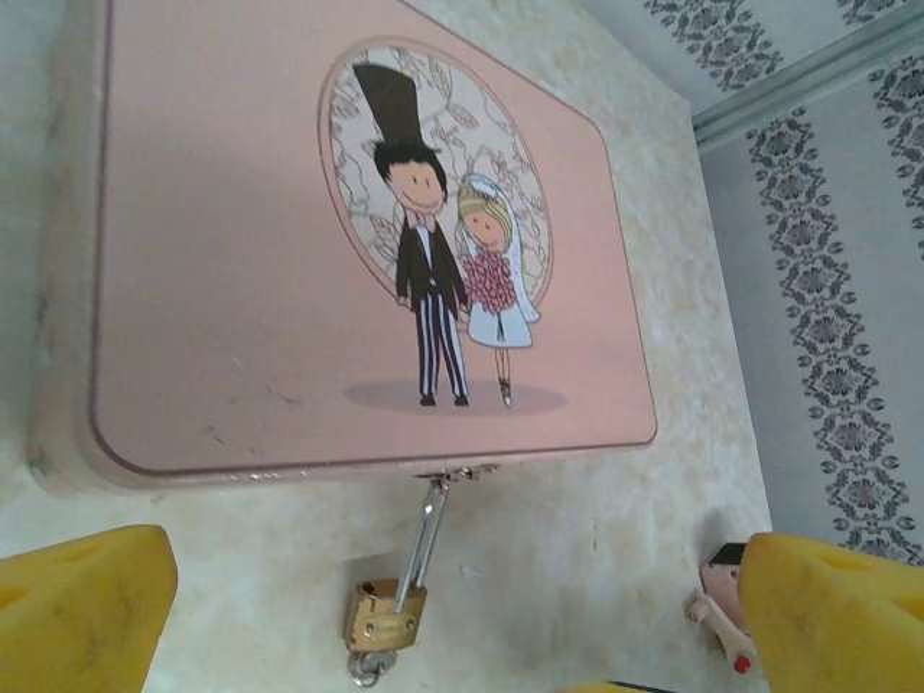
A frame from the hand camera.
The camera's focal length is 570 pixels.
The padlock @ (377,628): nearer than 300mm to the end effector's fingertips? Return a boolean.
True
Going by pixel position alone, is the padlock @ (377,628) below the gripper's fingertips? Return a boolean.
True
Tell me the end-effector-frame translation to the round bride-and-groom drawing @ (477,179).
Right by 8mm, up by 35mm and forward by 161mm
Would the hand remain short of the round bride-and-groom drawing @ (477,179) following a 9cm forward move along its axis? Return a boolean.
True
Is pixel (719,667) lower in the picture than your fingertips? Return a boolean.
True
